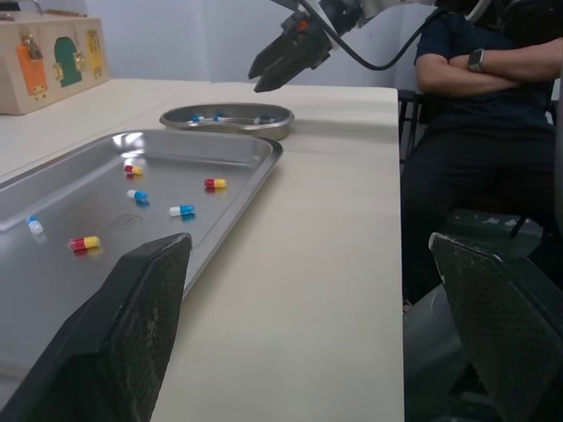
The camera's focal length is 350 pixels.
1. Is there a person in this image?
Yes
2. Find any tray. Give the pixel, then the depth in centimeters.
(133, 229), 26.6 cm
